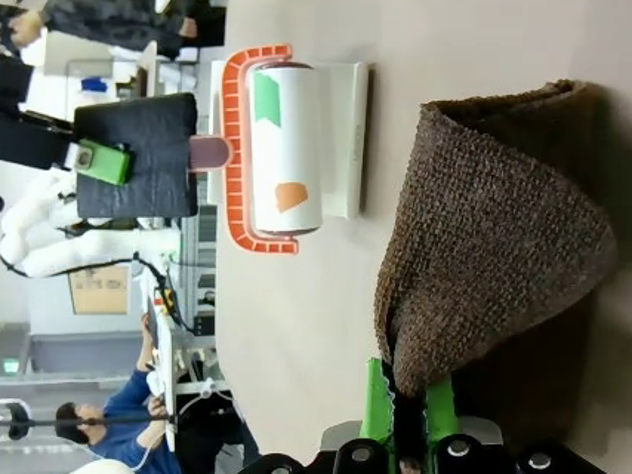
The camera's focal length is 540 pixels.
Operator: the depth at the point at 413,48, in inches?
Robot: ~11.7 in
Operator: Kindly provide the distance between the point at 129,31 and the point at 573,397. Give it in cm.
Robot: ~223.9 cm
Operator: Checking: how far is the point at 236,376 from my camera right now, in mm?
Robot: ~737 mm
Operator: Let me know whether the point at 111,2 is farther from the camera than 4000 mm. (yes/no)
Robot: no
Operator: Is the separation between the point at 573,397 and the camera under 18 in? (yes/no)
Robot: yes
